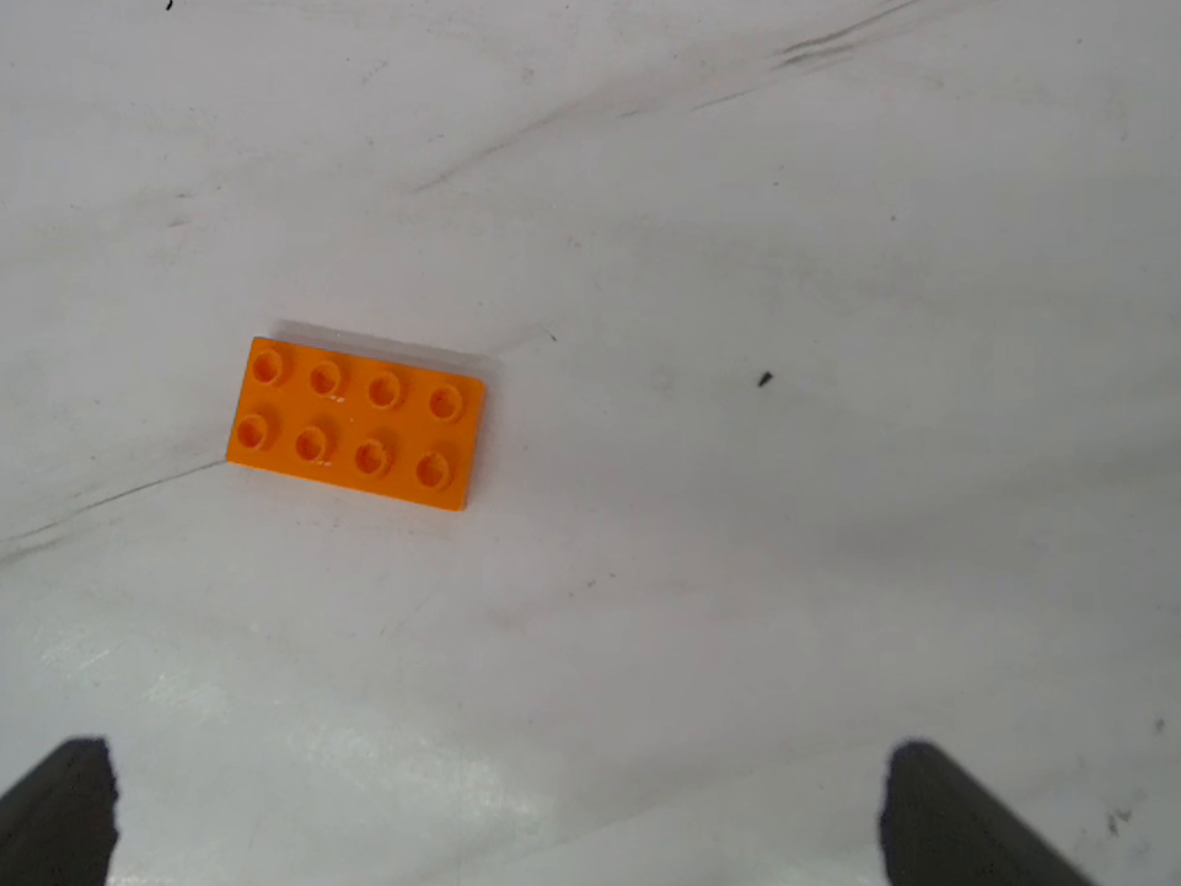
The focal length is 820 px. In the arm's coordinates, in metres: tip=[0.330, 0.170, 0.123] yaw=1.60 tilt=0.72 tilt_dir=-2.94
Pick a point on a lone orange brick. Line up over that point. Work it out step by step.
Lone orange brick: at (358, 422)
Spot straight below the gripper: (566, 675)
Error right in the image: about -0.052 m
Error up in the image: about 0.058 m
Image right, in the arm's axes = (cos(yaw), sin(yaw)) = (cos(1.60), sin(1.60)) = (-0.029, 1.000)
Image up, in the arm's axes = (-sin(yaw), cos(yaw)) = (-1.000, -0.029)
Move = error right * image right + error up * image up = -0.052 * (-0.029, 1.000) + 0.058 * (-1.000, -0.029) = (-0.056, -0.054) m
Goal = tip + move = (0.330, 0.170) + (-0.056, -0.054) = (0.274, 0.116) m
Length of the move = sqrt((-0.056)^2 + (-0.054)^2) = 0.078 m
Lined up before moving (within 0.02 m)? 0.078 >= 0.02, so no
